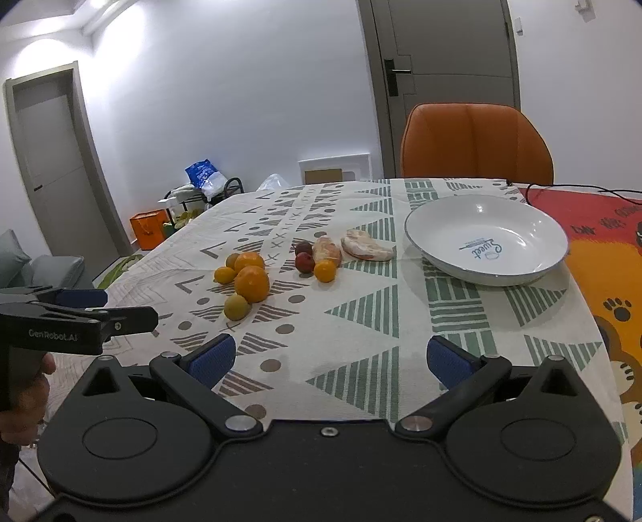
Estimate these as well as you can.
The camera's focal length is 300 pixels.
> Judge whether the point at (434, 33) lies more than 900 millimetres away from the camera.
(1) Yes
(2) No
1
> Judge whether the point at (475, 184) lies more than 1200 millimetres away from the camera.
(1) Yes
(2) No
2
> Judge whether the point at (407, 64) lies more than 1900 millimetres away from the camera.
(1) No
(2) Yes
1
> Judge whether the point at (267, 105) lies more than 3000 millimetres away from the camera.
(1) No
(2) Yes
1
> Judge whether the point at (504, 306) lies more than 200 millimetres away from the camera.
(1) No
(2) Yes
2
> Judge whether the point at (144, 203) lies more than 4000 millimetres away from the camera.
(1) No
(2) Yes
1
